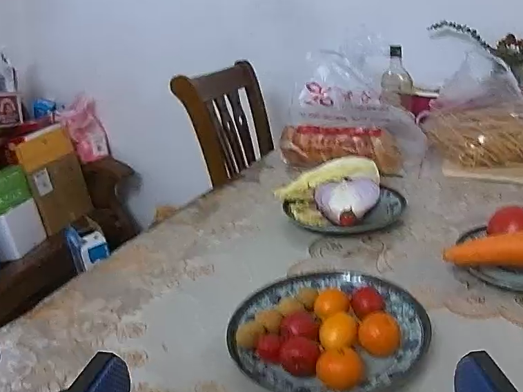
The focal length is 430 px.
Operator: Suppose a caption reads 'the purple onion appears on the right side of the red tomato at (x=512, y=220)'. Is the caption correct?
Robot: no
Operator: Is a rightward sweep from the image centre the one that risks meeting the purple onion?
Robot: yes
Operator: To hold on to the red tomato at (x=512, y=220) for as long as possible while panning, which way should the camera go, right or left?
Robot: right
